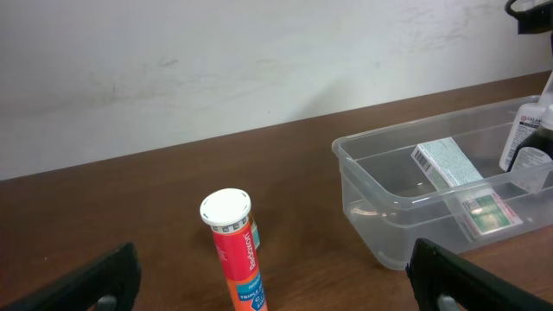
Question: Measuring how far the white spray bottle located at (527, 121) is from the white cap located at (225, 206), with the tape's end hooked on the white spray bottle located at (527, 121), which way does the tape run across the photo: left or right?
Answer: Left.

Question: After mirroring the image horizontally, which of the two has the larger x coordinate, the white cap located at (225, 206) or the white spray bottle located at (527, 121)?
Answer: The white cap.

